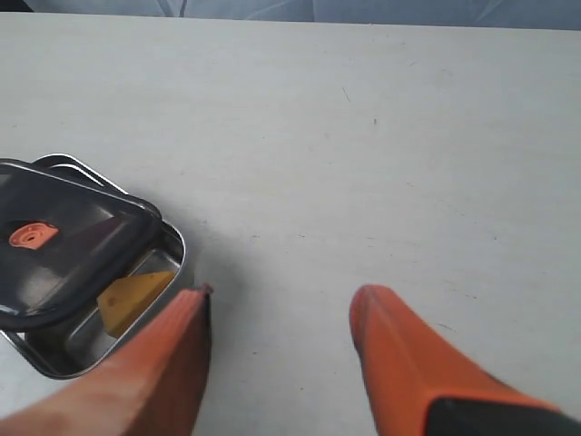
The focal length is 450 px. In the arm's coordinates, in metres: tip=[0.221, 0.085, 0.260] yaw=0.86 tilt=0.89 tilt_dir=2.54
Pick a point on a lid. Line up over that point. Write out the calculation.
Lid: at (71, 235)
Where the gripper would land: (326, 417)
Gap right in the image ≈ -0.206 m
Gap up in the image ≈ 0.131 m
Image right, in the arm's axes = (cos(yaw), sin(yaw)) = (cos(0.86), sin(0.86)) = (0.652, 0.758)
Image up, in the arm's axes = (-sin(yaw), cos(yaw)) = (-0.758, 0.652)
Move = gap right · image right + gap up · image up = -0.206 · (0.652, 0.758) + 0.131 · (-0.758, 0.652) = (-0.234, -0.071) m
Target = tip + move = (0.221, 0.085) + (-0.234, -0.071) = (-0.013, 0.014) m
Length of the move = √((-0.234)² + (-0.071)²) = 0.245 m
Already lined up (within 0.02 m)? 0.245 ≥ 0.02, so no
